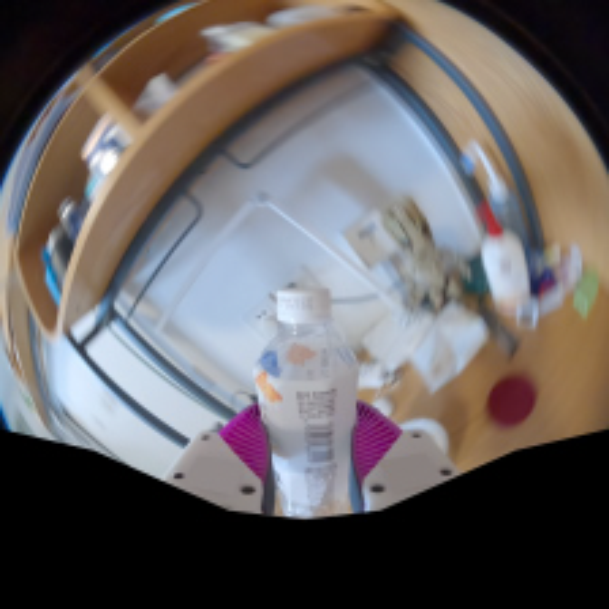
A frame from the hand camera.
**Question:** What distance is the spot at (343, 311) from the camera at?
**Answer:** 51.9 centimetres

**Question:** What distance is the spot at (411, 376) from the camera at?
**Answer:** 38.3 centimetres

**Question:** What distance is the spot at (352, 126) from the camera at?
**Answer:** 36.9 centimetres

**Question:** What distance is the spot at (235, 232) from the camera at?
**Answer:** 44.4 centimetres

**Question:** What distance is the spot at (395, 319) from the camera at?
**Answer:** 49.2 centimetres

